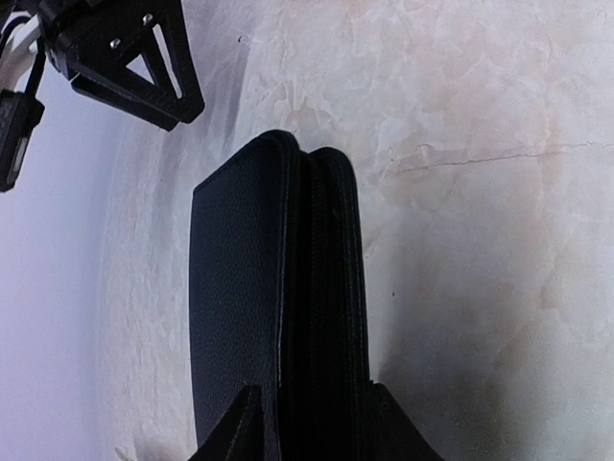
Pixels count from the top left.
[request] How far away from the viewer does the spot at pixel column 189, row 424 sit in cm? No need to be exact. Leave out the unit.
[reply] 22
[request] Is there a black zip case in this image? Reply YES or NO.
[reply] YES
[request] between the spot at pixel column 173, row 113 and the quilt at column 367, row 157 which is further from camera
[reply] not in this picture
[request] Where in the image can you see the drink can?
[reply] drink can not visible
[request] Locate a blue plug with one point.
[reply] no blue plug in this image
